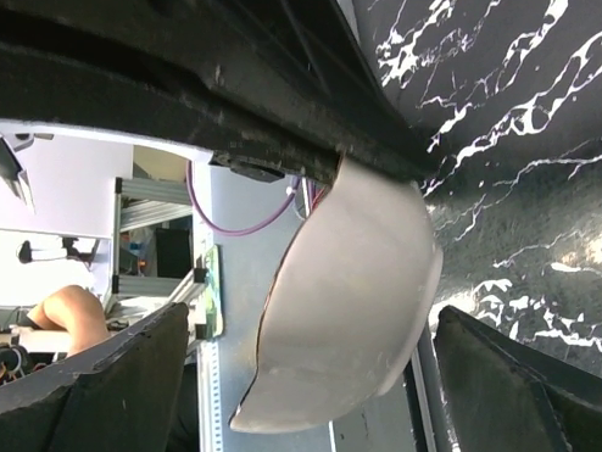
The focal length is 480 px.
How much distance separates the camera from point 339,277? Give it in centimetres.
Approximately 11.6 cm
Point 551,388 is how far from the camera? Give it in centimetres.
Approximately 7.9 cm
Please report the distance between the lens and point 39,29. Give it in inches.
Approximately 4.0 in
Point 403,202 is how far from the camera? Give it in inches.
Approximately 5.1 in
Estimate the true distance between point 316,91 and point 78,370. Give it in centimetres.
Approximately 8.1 cm
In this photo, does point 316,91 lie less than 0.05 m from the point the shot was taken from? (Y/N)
N
